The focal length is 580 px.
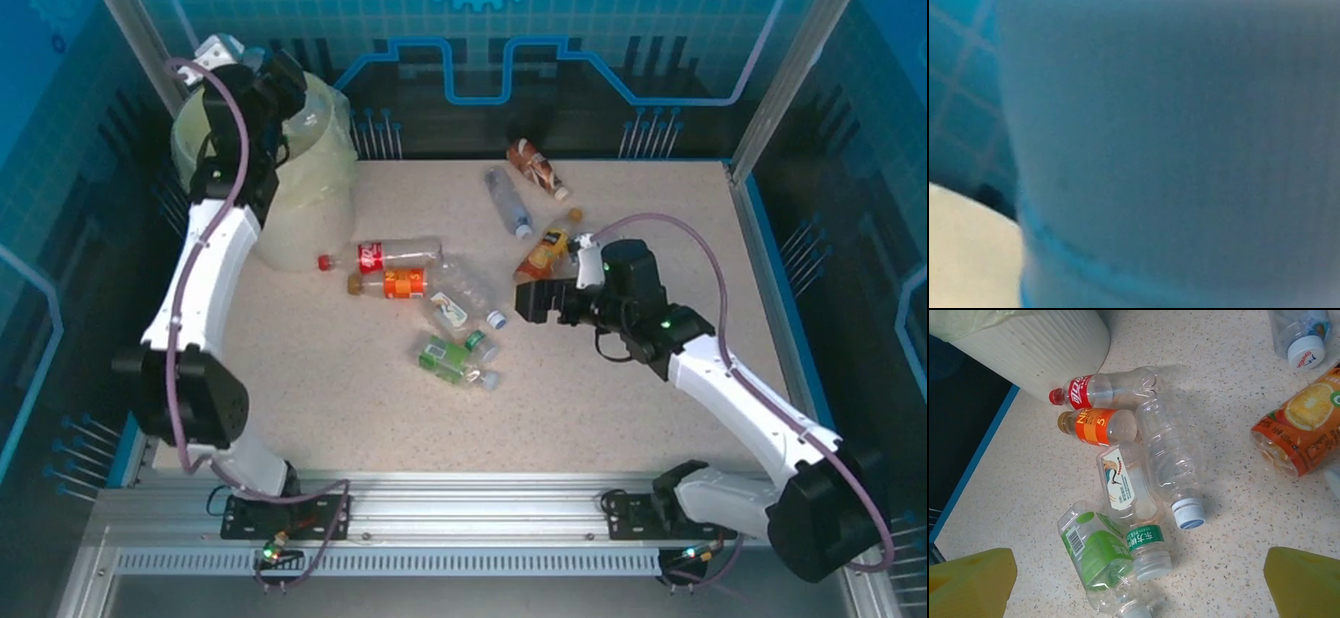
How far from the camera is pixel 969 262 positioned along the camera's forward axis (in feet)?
1.032

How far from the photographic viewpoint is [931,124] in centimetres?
40.1

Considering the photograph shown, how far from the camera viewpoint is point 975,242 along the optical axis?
0.311m

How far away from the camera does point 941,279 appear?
1.043 feet

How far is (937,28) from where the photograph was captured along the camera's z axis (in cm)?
37.7

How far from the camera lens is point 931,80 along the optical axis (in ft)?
1.280

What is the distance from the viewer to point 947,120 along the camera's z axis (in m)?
0.397

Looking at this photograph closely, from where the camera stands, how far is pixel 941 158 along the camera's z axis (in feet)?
1.339

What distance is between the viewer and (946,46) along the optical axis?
1.245ft
